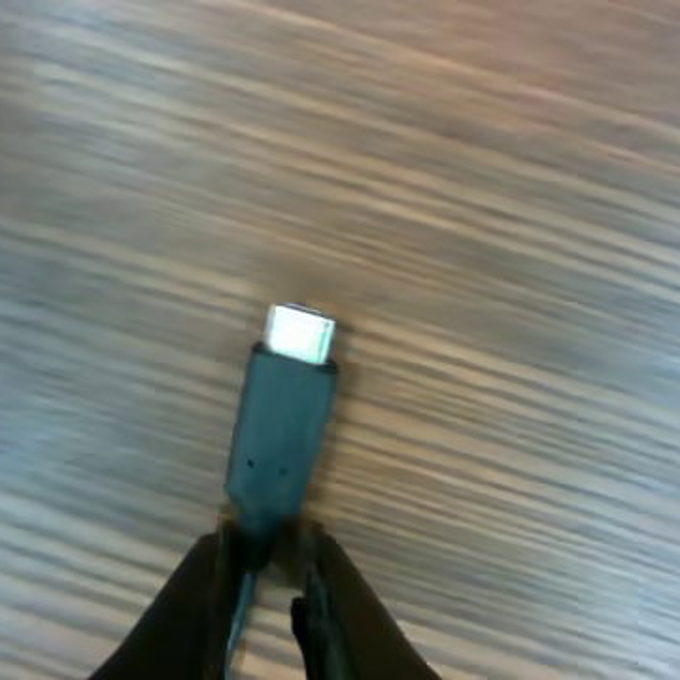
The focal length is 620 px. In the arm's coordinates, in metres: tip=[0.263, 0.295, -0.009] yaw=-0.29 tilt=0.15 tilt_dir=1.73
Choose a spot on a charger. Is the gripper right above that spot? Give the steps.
Charger: at (280, 433)
Going straight down, the gripper lands at: (268, 562)
Error right in the picture: about 0.002 m
Error up in the picture: about 0.022 m
Picture right, in the arm's axes = (cos(yaw), sin(yaw)) = (cos(-0.29), sin(-0.29)) = (0.958, -0.286)
Picture up, in the arm's axes = (-sin(yaw), cos(yaw)) = (0.286, 0.958)
Move = error right * picture right + error up * picture up = 0.002 * (0.958, -0.286) + 0.022 * (0.286, 0.958) = (0.008, 0.021) m
New position = tip + move = (0.263, 0.295) + (0.008, 0.021) = (0.271, 0.316) m
Length of the move = sqrt(0.008^2 + 0.021^2) = 0.022 m
Lined up (within 0.02 m)? 0.022 >= 0.02, so no
